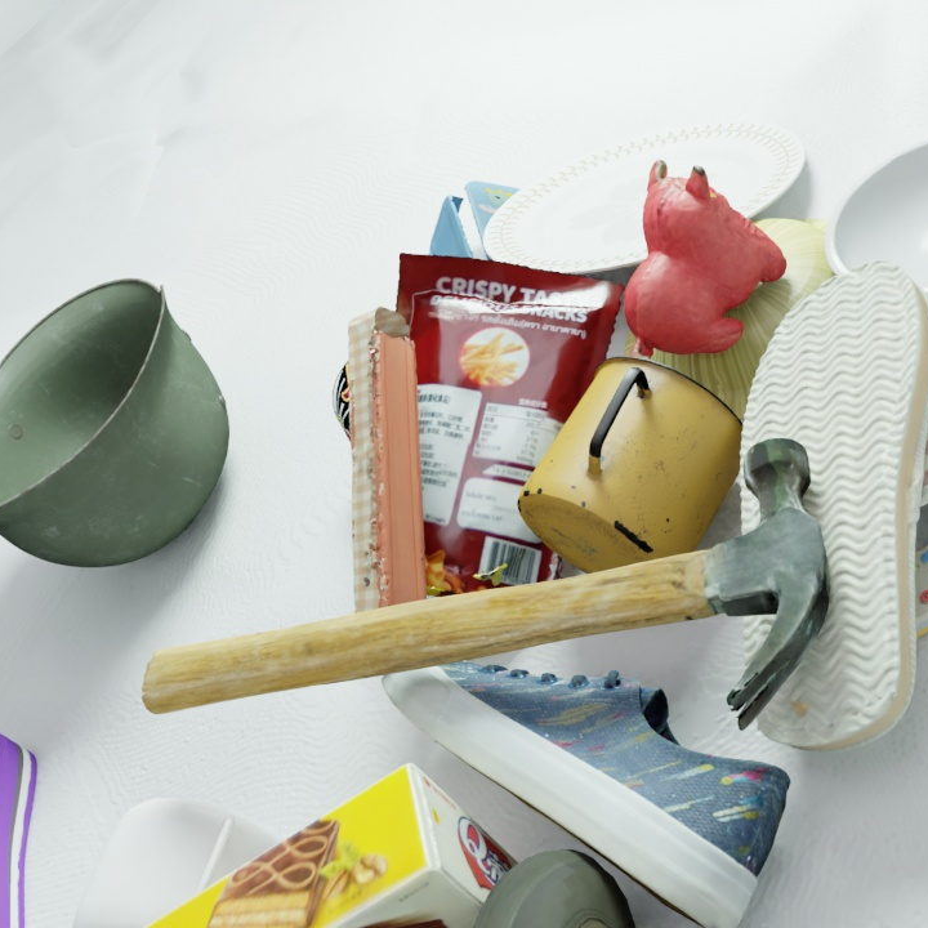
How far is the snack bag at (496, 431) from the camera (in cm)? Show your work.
Edges: (507, 263), (507, 585)
True size ≈ 18.9 cm
Apparent size = 585 − 263 = 322 px
Focal length ≈ 1180 px
Depth = focal length × true size ÷ apparent size = 1180 × 18.9 ÷ 322 = 69.3 cm
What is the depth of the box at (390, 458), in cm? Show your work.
Edges: (383, 308), (390, 605)
True size ≈ 16.2 cm
Apparent size = √((390 − 383)² + (605 − 308)²) = 297 px
Depth = focal length × true size ÷ apparent size = 1180 × 16.2 ÷ 297 = 64.4 cm
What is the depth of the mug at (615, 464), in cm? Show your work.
Edges: (696, 382), (577, 569)
True size ≈ 11.9 cm
Apparent size = √((696 − 577)² + (569 − 382)²) = 222 px
Depth = focal length × true size ÷ apparent size = 1180 × 11.9 ÷ 222 = 63.3 cm
